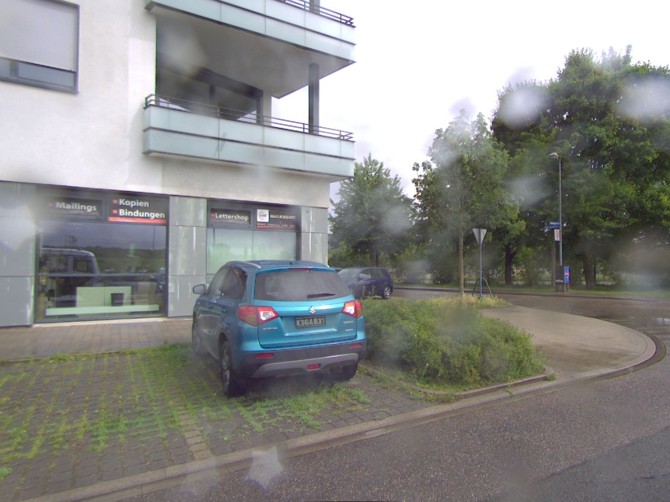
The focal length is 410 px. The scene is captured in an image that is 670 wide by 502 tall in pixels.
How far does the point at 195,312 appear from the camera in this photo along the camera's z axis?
438 inches

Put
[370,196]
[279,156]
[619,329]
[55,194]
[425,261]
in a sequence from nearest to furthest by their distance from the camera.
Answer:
[619,329] < [55,194] < [279,156] < [370,196] < [425,261]

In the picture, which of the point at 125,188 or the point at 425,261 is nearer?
the point at 125,188

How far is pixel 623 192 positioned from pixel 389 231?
16.0m

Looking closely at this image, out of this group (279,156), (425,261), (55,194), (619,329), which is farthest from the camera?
(425,261)

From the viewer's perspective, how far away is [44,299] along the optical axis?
388 inches

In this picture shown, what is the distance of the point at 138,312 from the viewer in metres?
10.7

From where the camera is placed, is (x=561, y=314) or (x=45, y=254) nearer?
(x=45, y=254)

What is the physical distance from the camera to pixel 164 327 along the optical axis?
10786mm

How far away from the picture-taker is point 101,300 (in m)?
10.4

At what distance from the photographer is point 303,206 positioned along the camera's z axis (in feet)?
41.4

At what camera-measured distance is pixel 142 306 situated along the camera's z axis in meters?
11.0

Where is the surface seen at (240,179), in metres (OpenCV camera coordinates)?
(-2.64, -1.93, 11.75)

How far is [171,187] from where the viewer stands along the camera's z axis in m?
10.9

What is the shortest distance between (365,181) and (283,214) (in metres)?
20.7

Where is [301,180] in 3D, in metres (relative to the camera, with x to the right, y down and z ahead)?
(-1.01, -2.07, 12.60)

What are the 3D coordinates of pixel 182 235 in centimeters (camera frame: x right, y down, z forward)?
(-397, -40, 1103)

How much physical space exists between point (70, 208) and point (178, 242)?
8.08 ft

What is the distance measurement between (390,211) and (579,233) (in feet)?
44.2

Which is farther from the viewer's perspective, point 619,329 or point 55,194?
point 55,194

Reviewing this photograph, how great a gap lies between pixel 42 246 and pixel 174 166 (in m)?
3.45

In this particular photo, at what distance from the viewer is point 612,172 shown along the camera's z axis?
23.8 metres

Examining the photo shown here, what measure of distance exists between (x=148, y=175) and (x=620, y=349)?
10952mm
